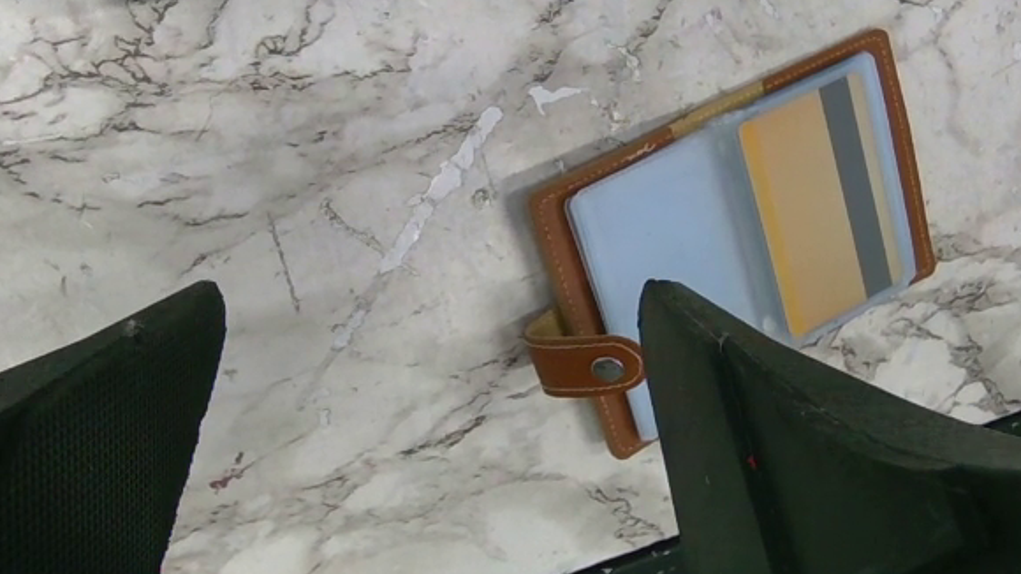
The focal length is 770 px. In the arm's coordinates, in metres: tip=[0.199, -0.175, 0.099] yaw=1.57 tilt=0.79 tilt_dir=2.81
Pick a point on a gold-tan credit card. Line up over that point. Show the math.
Gold-tan credit card: at (793, 210)
Spot straight below the gripper: (349, 222)
Offset right in the image ≈ 0.156 m
Offset up in the image ≈ -0.002 m
Image right, in the arm's axes = (cos(yaw), sin(yaw)) = (cos(1.57), sin(1.57)) = (0.001, 1.000)
Image up, in the arm's axes = (-sin(yaw), cos(yaw)) = (-1.000, 0.001)
Move = offset right * image right + offset up * image up = 0.156 * (0.001, 1.000) + (-0.002) * (-1.000, 0.001) = (0.002, 0.156) m
New position = tip + move = (0.199, -0.175) + (0.002, 0.156) = (0.201, -0.019) m
Distance to move = sqrt(0.002^2 + 0.156^2) = 0.156 m
Already lined up (within 0.02 m)? 0.156 >= 0.02, so no
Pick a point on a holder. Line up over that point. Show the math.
Holder: at (585, 365)
Spot straight below the gripper: (349, 222)
Offset right in the image ≈ 0.065 m
Offset up in the image ≈ -0.043 m
Image right, in the arm's axes = (cos(yaw), sin(yaw)) = (cos(1.57), sin(1.57)) = (0.001, 1.000)
Image up, in the arm's axes = (-sin(yaw), cos(yaw)) = (-1.000, 0.001)
Move = offset right * image right + offset up * image up = 0.065 * (0.001, 1.000) + (-0.043) * (-1.000, 0.001) = (0.043, 0.065) m
New position = tip + move = (0.199, -0.175) + (0.043, 0.065) = (0.242, -0.110) m
Distance to move = sqrt(0.043^2 + 0.065^2) = 0.078 m
Already lined up (within 0.02 m)? 0.078 >= 0.02, so no
